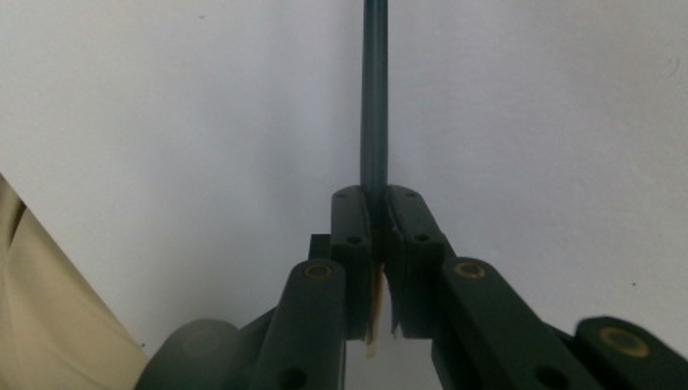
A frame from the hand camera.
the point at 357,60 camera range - 12.8cm
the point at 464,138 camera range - 12.8cm
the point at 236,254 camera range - 14.0cm
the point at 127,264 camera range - 14.5cm
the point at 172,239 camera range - 14.2cm
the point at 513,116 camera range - 12.7cm
